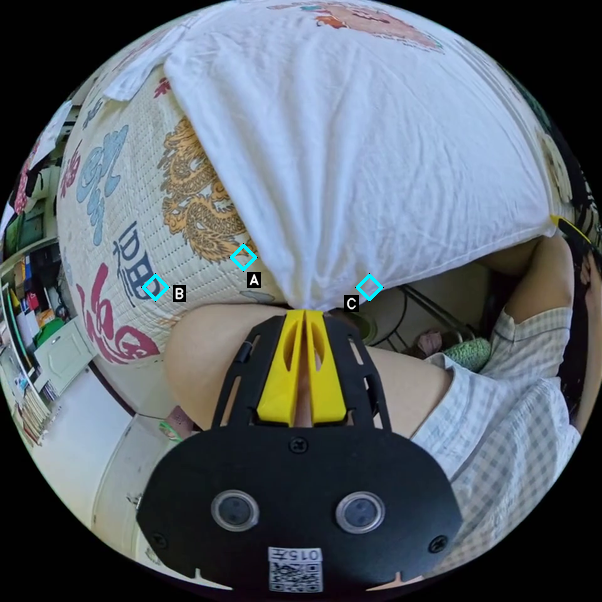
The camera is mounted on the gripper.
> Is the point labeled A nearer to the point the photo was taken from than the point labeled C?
Yes.
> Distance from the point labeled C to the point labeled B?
0.247 m.
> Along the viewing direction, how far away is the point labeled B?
0.165 m.
